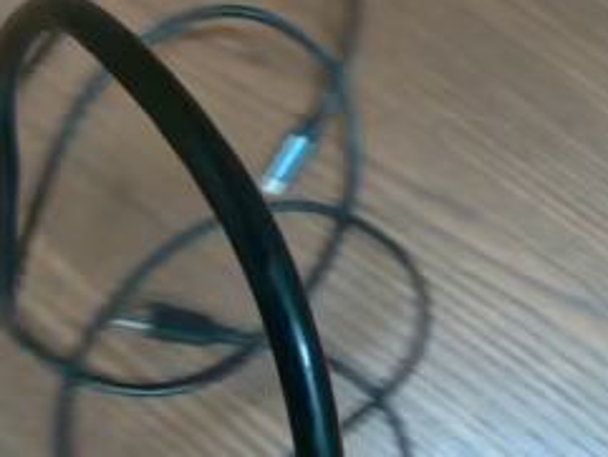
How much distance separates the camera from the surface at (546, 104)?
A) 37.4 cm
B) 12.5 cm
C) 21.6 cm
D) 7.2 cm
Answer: A) 37.4 cm
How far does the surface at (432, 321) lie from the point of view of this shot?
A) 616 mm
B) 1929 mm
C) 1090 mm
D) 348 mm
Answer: D) 348 mm
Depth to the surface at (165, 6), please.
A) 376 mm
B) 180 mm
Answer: A) 376 mm
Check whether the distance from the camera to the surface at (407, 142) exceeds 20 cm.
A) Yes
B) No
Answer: A) Yes
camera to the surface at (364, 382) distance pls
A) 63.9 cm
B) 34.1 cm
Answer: B) 34.1 cm
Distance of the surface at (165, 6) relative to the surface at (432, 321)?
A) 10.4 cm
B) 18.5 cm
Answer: B) 18.5 cm
